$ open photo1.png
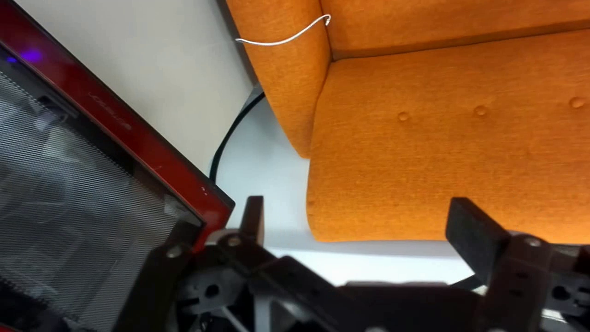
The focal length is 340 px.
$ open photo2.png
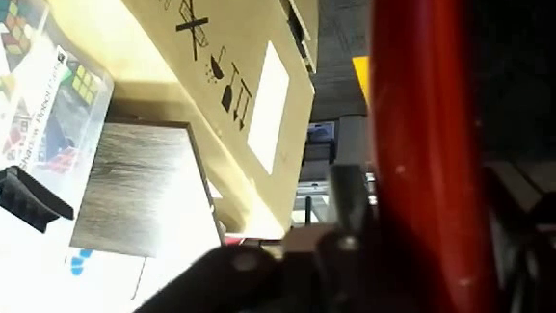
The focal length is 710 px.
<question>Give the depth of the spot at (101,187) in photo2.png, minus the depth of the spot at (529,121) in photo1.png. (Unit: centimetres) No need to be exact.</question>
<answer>40 centimeters</answer>
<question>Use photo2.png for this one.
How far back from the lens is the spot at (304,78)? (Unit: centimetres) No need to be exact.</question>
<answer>around 148 centimeters</answer>
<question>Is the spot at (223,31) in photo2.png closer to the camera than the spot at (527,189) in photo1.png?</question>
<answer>no</answer>
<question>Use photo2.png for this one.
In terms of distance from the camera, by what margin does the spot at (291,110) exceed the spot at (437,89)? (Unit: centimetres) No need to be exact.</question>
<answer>around 127 centimeters</answer>
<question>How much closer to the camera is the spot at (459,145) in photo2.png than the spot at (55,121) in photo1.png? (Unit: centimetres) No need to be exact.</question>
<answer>20 centimeters</answer>
